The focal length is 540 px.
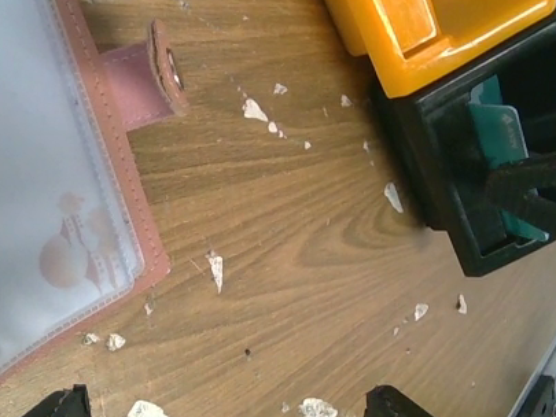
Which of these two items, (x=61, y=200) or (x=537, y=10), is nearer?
(x=61, y=200)

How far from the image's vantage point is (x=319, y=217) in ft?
0.746

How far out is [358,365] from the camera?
0.252 metres

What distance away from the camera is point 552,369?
561 millimetres

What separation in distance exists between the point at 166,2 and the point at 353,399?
0.185 meters

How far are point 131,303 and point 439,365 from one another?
0.784 feet

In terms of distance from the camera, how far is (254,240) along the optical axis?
19.3 centimetres

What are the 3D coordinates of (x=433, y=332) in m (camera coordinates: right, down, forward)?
(0.090, 0.073, 0.324)

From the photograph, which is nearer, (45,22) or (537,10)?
(45,22)

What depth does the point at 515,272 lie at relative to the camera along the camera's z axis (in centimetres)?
46.8

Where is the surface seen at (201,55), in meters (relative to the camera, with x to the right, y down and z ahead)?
(-0.025, -0.049, 0.174)

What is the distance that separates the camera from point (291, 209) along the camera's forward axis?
0.212m

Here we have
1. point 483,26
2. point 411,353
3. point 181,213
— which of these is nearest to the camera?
point 181,213

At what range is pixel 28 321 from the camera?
4.48 inches

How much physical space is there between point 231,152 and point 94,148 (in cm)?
6.3

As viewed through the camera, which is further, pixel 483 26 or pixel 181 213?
pixel 483 26

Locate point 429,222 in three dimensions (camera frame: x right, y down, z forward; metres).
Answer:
(0.080, 0.008, 0.298)

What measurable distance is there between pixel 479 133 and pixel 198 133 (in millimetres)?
135

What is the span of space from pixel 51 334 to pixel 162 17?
0.098m

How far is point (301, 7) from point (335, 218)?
0.089 m

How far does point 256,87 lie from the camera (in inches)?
7.75

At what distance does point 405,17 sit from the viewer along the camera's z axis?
0.682 ft

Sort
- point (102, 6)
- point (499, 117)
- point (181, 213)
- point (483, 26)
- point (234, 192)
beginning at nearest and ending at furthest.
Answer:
point (102, 6) → point (181, 213) → point (234, 192) → point (483, 26) → point (499, 117)
